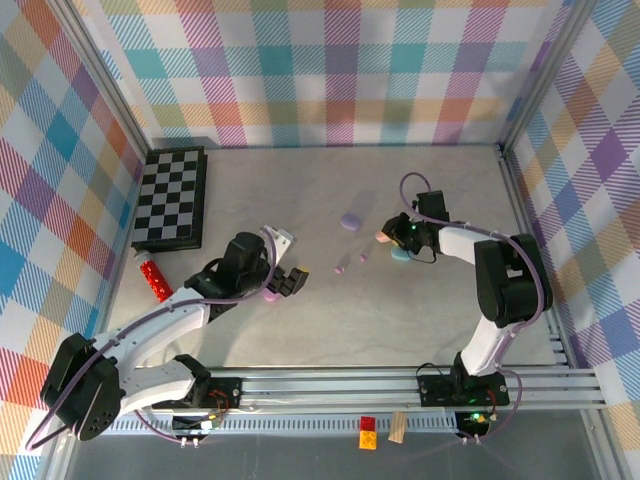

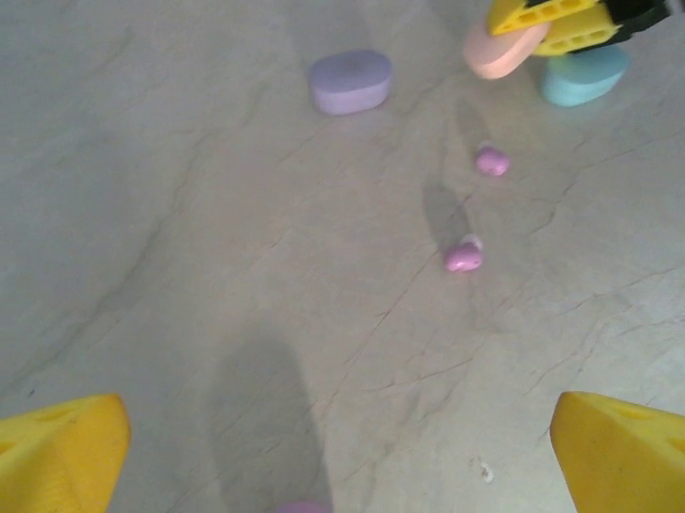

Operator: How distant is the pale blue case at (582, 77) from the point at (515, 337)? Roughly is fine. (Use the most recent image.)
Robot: approximately 190 mm
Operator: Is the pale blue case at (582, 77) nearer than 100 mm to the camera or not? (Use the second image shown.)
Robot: no
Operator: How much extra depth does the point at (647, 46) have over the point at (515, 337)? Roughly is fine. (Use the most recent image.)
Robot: approximately 104 mm
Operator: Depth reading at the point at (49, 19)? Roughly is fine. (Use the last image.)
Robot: approximately 364 mm
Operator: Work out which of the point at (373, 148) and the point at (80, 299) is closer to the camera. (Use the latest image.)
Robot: the point at (80, 299)
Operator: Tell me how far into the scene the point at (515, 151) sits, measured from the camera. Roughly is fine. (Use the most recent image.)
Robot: approximately 289 mm
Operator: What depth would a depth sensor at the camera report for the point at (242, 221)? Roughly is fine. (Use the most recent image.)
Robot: approximately 267 mm
